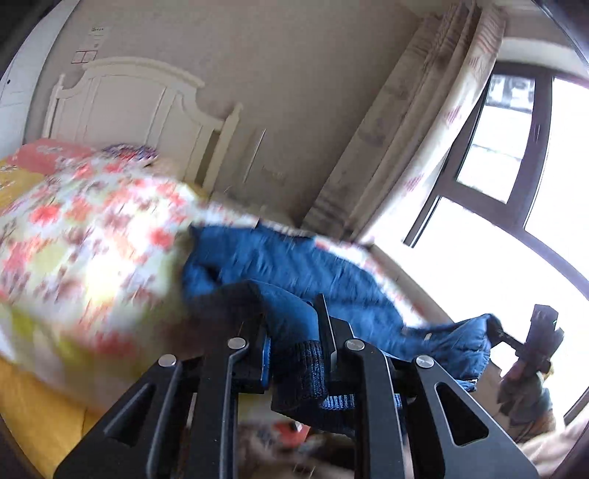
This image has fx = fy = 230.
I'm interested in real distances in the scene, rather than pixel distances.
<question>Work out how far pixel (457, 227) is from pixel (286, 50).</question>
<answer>Roughly 1446mm.</answer>
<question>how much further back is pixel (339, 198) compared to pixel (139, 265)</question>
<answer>About 920mm.</answer>
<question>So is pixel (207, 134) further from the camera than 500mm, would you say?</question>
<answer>yes</answer>
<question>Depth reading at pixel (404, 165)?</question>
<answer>The depth is 831mm.</answer>
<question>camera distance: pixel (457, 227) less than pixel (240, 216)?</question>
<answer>no</answer>
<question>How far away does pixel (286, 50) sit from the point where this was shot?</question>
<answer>I'd say 1013mm.</answer>
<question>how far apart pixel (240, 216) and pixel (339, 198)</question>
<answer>688mm</answer>
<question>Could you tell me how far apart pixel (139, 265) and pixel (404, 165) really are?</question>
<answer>Estimated: 951mm.</answer>
